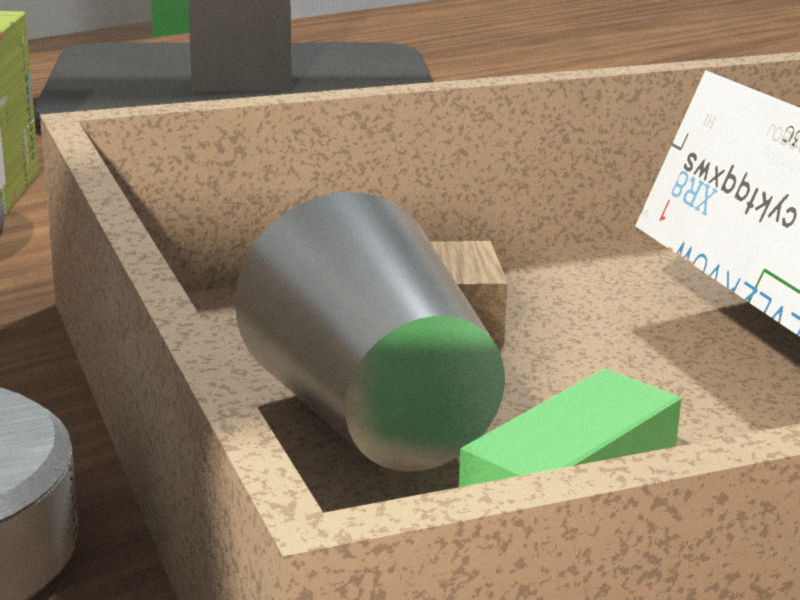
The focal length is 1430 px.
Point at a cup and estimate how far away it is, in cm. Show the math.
Location: (370, 330)
Endpoints: (304, 402), (443, 263)
Span in the image = sqrt((443 - 304)^2 + (402 - 263)^2) = 197 px
Physical span: about 5.9 cm
Distance from the camera = focal length * physical span / span in the image = 1430 * 5.9 / 197 = 42.8 cm
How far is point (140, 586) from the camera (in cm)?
38.2
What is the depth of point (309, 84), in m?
0.810
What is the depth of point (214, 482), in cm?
31.3
